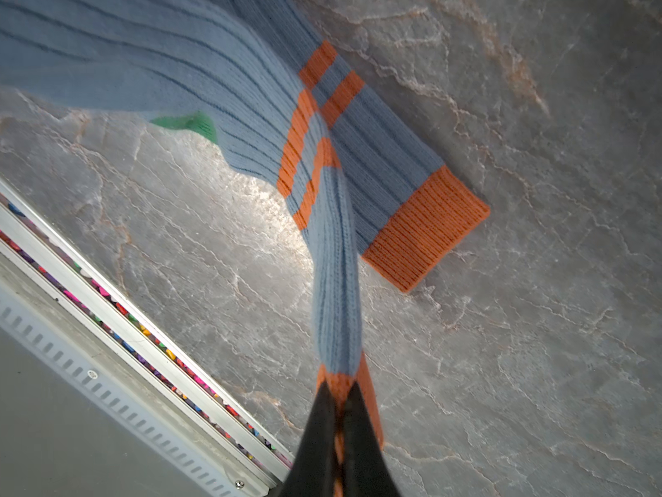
Relative to the surface at <396, 158>, the surface at <571, 439> is further back by 6.3 cm.
